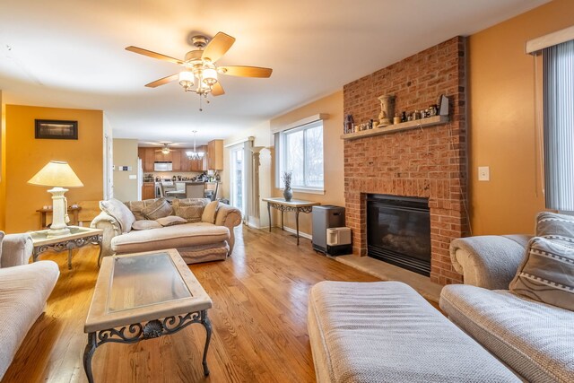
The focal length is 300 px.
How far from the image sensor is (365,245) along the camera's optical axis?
407 centimetres

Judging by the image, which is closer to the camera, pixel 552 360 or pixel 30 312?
pixel 552 360

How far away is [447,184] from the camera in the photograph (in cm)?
287

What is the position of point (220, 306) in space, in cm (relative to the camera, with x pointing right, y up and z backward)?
(-58, -100, -261)

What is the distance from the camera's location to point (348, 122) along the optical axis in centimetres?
409

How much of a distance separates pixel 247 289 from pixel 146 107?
12.5ft

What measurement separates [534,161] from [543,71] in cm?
66

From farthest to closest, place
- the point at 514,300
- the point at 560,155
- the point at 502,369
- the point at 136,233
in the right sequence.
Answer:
the point at 136,233
the point at 560,155
the point at 514,300
the point at 502,369

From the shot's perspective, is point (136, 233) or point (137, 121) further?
point (137, 121)

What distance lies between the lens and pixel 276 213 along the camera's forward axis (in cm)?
644

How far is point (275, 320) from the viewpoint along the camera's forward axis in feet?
7.71

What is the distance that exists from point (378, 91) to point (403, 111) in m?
0.49

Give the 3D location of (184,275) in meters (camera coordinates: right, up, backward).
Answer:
(-0.73, -0.60, -2.12)

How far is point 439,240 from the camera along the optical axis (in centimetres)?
298

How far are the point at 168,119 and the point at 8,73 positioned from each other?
2.93 meters

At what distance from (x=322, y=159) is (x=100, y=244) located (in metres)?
3.38

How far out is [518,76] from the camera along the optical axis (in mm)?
2387

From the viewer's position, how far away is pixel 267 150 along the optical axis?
657 cm

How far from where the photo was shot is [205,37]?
2.62m

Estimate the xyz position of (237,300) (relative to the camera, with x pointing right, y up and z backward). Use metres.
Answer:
(-0.46, -1.00, -2.75)

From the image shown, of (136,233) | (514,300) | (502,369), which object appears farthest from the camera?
(136,233)

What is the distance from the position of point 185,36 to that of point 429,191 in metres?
2.75
